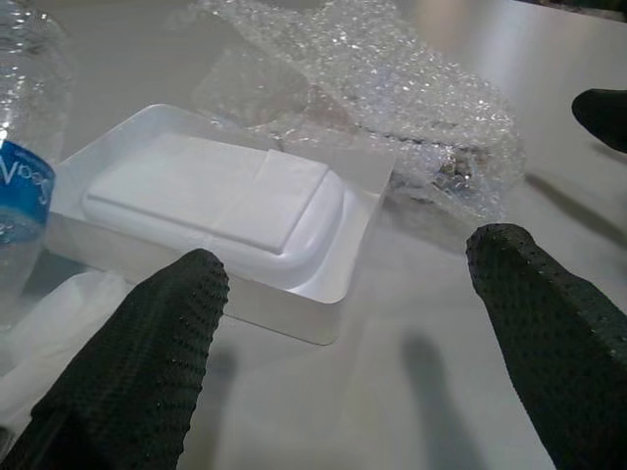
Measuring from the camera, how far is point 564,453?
0.07 metres

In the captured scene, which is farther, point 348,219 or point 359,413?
point 348,219

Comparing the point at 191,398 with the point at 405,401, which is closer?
the point at 191,398

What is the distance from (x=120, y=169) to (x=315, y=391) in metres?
0.14

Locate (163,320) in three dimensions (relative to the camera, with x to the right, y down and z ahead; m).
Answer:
(-0.026, 0.014, 0.068)

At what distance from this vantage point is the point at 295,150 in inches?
8.48

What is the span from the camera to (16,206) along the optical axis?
143 mm

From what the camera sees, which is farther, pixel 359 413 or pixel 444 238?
pixel 444 238

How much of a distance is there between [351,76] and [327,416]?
176 mm

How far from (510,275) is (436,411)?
84 mm

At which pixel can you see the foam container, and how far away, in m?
[225, 195], 0.182 m

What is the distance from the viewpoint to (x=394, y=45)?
233 millimetres

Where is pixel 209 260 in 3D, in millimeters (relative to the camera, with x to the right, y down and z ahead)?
(-25, 6, 95)

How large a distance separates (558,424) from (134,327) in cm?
7.2

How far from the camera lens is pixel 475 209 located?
22.2 cm

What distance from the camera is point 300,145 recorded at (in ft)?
0.70

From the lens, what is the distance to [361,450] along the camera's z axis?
135 mm

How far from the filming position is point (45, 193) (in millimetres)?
154
